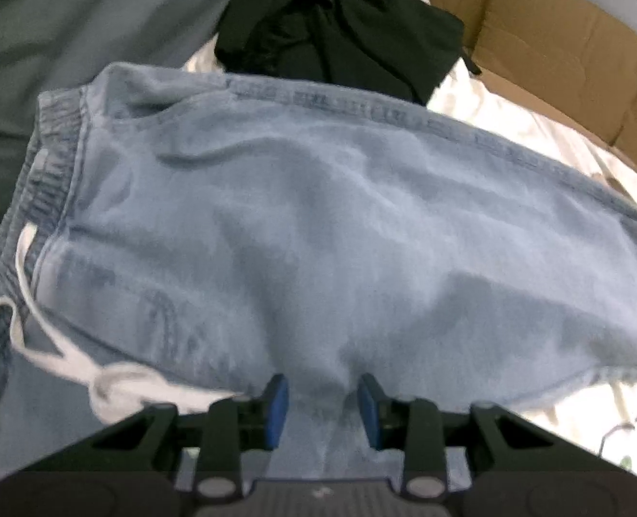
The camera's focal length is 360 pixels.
The black garment @ (340, 32) has a depth from the camera of 30.7 cm.
Point (216, 115) has a depth from the camera of 27.3 cm.
Point (60, 97) has a depth from the camera of 22.2 cm.
